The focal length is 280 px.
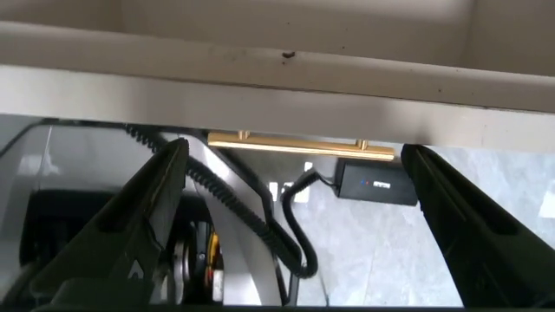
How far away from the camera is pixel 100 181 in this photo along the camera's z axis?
45.3cm

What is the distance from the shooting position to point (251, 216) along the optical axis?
45.4 centimetres

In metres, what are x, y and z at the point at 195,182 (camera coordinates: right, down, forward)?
(-0.120, 0.044, 0.432)

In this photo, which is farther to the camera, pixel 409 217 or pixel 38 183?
pixel 409 217

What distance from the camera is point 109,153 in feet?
1.429

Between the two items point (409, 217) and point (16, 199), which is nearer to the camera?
point (16, 199)

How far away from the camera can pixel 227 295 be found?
1.696 feet

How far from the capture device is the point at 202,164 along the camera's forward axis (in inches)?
16.89

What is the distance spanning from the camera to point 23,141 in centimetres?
42.3

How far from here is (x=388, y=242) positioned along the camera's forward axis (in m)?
0.778

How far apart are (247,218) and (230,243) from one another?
0.208 ft

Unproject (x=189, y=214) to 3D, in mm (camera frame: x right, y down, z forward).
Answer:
(-142, 102, 472)

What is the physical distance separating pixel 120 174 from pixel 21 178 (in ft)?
0.496

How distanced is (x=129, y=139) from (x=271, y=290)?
14.25 inches

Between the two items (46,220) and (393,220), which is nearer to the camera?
(46,220)

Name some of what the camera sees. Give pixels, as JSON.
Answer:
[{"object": "gold handle", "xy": [259, 141]}]

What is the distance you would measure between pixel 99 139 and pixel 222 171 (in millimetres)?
191

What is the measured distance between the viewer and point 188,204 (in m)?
0.461
